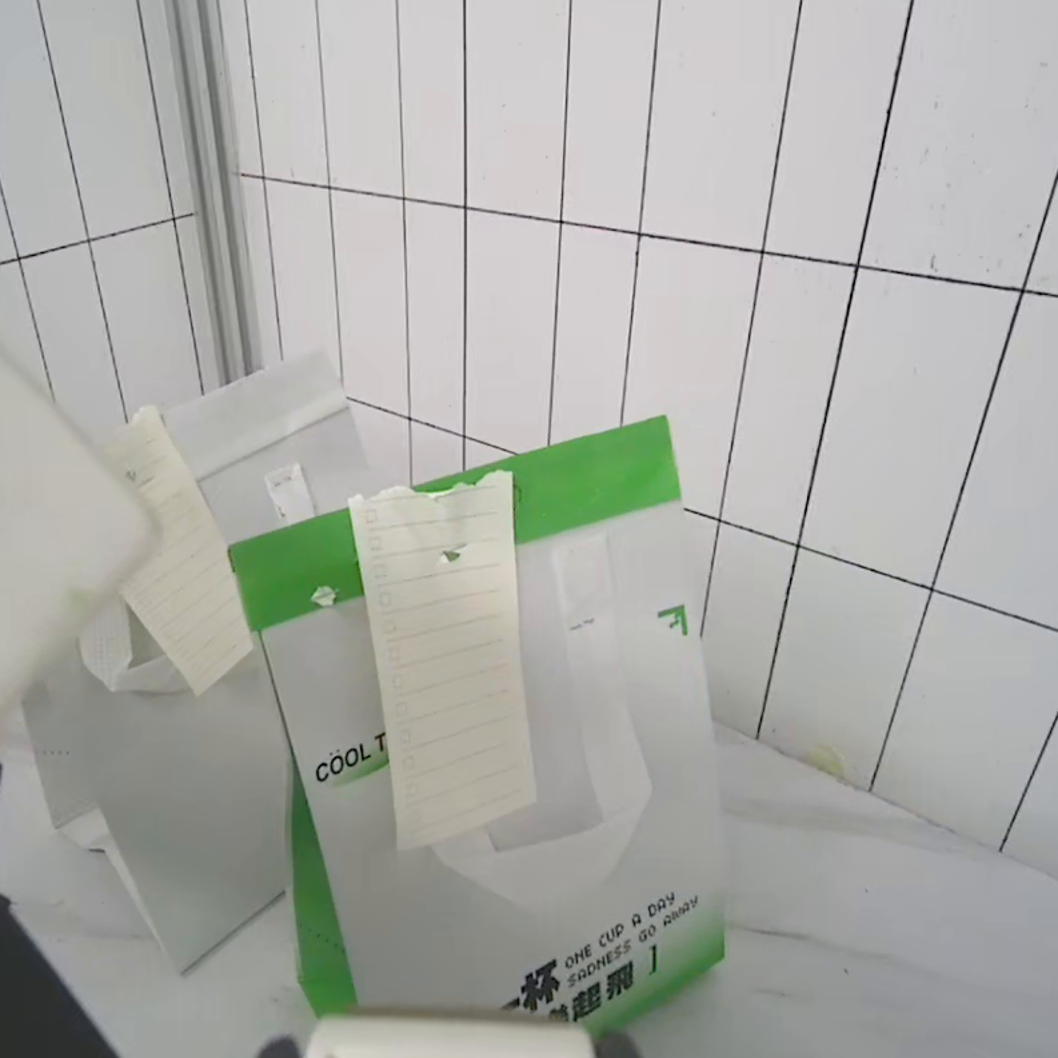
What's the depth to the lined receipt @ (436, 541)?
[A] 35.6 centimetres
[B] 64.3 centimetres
[A] 35.6 centimetres
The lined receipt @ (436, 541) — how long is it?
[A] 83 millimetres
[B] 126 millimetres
[B] 126 millimetres
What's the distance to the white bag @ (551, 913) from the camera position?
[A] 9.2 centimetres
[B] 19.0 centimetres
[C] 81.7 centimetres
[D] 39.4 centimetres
[D] 39.4 centimetres
